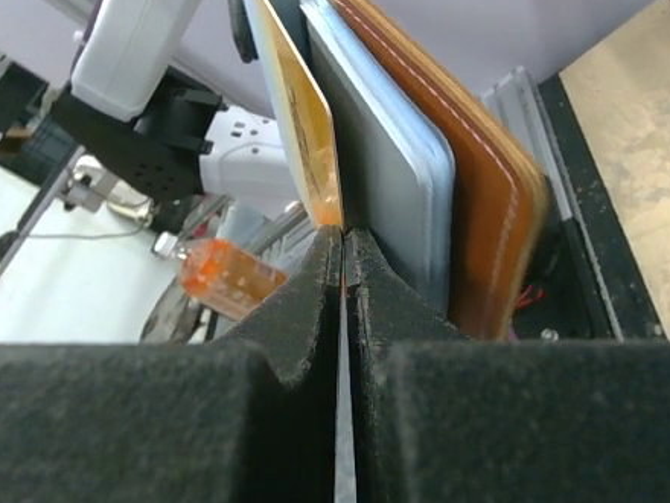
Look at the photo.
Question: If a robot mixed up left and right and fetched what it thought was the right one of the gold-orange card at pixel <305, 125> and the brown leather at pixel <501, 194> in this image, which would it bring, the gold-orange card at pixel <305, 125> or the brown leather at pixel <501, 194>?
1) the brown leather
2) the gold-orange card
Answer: 2) the gold-orange card

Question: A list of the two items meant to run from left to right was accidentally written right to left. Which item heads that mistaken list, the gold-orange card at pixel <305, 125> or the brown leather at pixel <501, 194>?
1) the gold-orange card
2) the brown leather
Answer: 2) the brown leather

